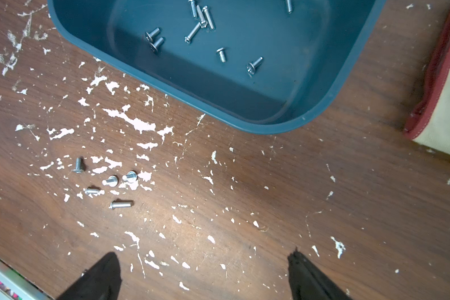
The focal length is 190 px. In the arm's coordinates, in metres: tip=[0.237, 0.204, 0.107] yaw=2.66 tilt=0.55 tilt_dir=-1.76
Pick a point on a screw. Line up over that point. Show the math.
Screw: at (197, 27)
Going straight down, the gripper lands at: (219, 215)
Error right in the picture ≈ -0.023 m
Error up in the picture ≈ 0.183 m
Picture right, in the arm's axes = (cos(yaw), sin(yaw)) = (cos(2.66), sin(2.66)) = (-0.886, 0.463)
Picture up, in the arm's axes = (-sin(yaw), cos(yaw)) = (-0.463, -0.886)
Move = error right * picture right + error up * picture up = -0.023 * (-0.886, 0.463) + 0.183 * (-0.463, -0.886) = (-0.064, -0.173) m
New position = tip + move = (0.237, 0.204) + (-0.064, -0.173) = (0.173, 0.031) m
Length of the move = sqrt((-0.064)^2 + (-0.173)^2) = 0.184 m
Lined up before moving (within 0.02 m)? 0.184 >= 0.02, so no
